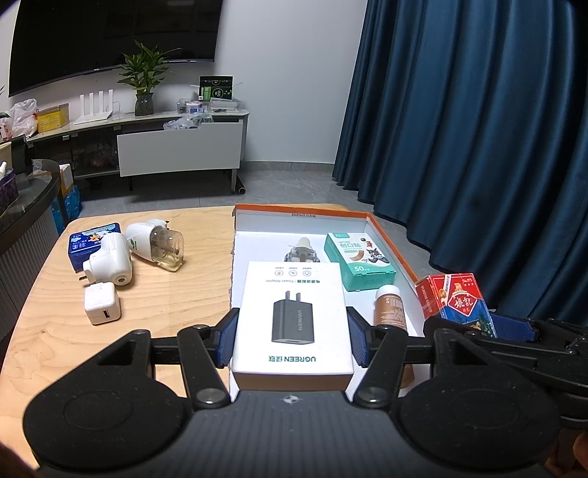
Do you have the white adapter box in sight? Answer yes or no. Yes
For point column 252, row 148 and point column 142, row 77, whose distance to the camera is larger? Point column 252, row 148
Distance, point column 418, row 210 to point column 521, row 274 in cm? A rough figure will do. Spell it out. Sixty-five centimetres
